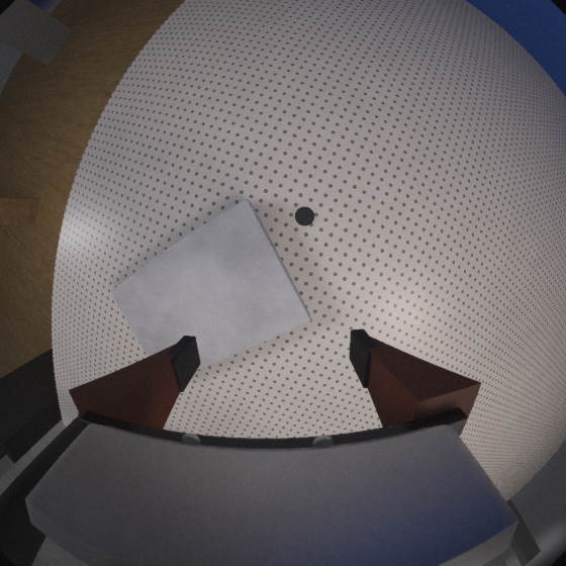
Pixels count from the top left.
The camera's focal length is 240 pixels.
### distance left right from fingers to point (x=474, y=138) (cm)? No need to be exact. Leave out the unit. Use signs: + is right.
+24

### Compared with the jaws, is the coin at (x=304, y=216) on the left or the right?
right

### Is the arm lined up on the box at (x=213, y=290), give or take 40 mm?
No.

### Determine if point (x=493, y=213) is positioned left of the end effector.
No.

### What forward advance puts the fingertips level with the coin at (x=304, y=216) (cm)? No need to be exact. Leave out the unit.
11

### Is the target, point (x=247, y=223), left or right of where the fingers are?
left

